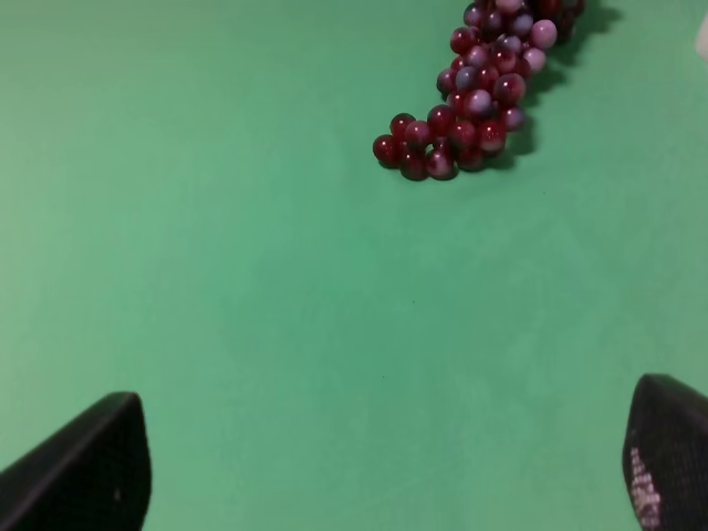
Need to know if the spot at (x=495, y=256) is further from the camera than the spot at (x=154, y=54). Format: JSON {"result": false}
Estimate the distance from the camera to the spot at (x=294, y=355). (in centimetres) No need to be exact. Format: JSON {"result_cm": 37}
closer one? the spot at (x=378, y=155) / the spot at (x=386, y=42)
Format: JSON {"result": "spot at (x=378, y=155)"}
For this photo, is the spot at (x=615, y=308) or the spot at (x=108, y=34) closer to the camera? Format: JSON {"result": "spot at (x=615, y=308)"}
